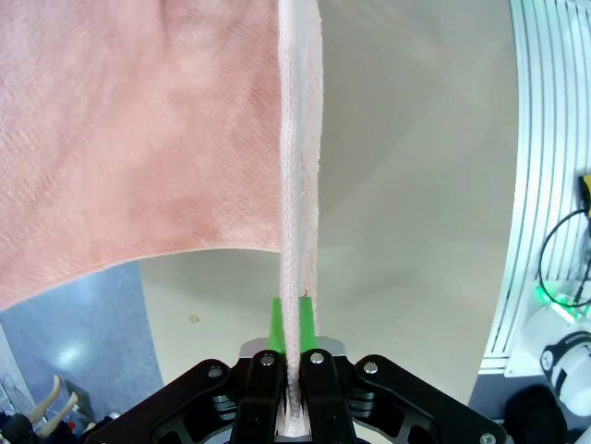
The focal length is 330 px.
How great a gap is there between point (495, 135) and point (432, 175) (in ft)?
0.360

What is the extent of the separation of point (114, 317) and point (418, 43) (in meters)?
2.026

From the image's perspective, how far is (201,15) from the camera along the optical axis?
404 millimetres

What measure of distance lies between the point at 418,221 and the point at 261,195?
0.218 metres

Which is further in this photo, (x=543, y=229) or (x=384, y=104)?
(x=543, y=229)

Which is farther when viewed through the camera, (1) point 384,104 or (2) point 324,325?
(2) point 324,325

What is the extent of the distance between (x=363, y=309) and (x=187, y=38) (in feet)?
1.564

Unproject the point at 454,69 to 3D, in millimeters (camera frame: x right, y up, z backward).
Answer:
(215, 211, -380)

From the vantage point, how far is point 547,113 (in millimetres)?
483

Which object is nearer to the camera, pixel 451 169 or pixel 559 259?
pixel 451 169

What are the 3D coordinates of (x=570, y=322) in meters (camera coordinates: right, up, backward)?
(0.536, -0.184, -0.473)

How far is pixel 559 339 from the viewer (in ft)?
1.530

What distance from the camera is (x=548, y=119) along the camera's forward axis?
1.592 feet

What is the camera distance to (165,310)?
561 mm

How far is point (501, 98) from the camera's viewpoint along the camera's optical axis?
0.375m

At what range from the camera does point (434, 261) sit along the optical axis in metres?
0.449

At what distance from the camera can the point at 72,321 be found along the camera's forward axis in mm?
1889

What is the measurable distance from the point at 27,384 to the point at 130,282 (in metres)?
2.261

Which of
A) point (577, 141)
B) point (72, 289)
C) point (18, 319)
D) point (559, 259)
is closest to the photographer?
point (577, 141)

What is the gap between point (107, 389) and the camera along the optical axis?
1.988 meters

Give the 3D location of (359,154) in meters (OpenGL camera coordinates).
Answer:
(0.087, 0.097, -0.435)

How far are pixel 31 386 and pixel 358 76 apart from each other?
3.686 meters

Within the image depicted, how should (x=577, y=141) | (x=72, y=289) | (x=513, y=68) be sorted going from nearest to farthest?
(x=513, y=68), (x=577, y=141), (x=72, y=289)
